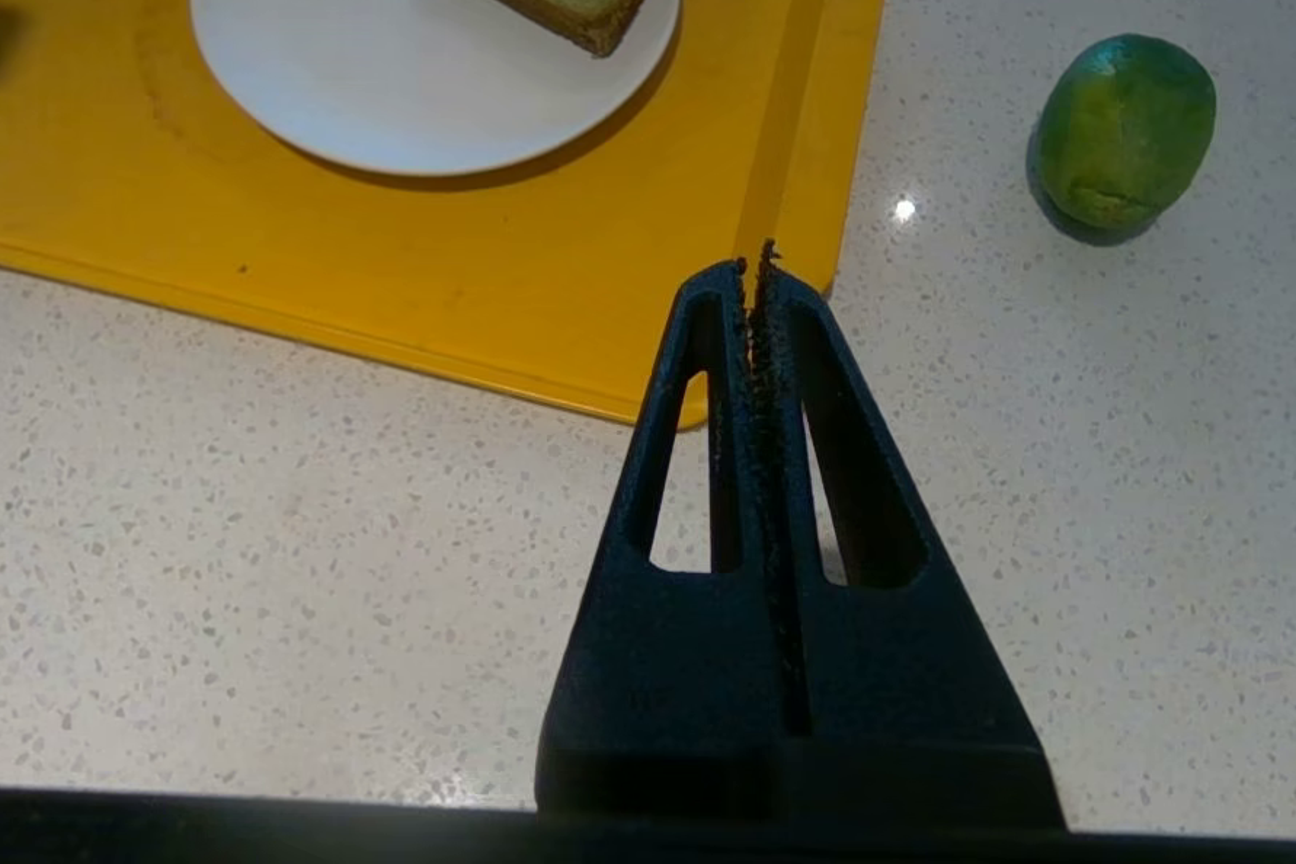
Query: I'd like to know the width of the lime. Measure in cm.
Result: Looks like 6.0 cm.
Query: Where along the depth axis is the white plate, counting from the camera? Measure in cm.
Result: Around 37.4 cm.
